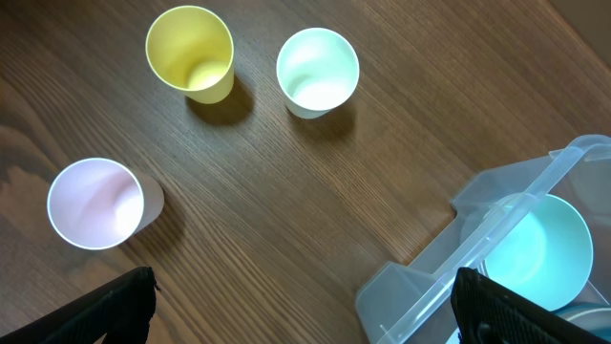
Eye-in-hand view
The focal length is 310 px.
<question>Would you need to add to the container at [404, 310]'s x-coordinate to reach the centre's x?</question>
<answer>no</answer>
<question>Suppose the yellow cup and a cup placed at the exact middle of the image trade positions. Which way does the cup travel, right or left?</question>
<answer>left</answer>
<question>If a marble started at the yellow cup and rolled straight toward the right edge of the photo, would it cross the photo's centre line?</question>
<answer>yes</answer>
